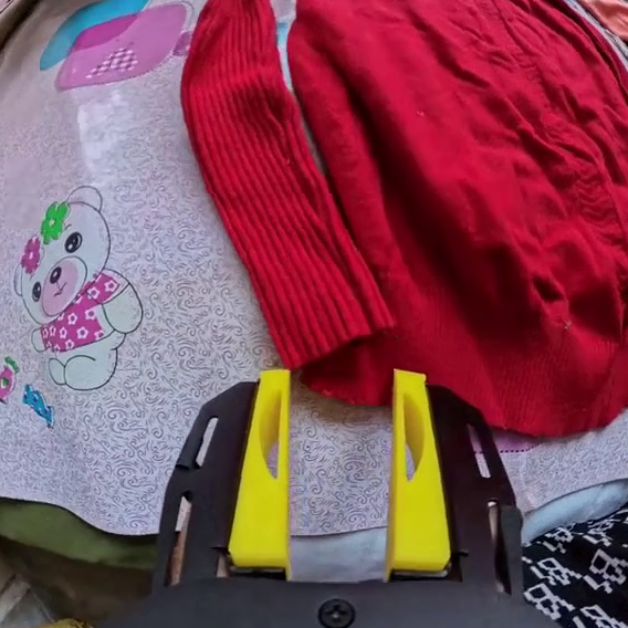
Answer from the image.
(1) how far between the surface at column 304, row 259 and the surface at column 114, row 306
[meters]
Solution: 0.128 metres
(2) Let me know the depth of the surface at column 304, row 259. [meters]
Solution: 0.176 metres
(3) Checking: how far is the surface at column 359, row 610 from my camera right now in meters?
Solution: 0.037 metres
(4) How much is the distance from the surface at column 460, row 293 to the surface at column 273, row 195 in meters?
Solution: 0.129 metres
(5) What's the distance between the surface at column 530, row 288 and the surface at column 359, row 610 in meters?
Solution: 0.198 metres
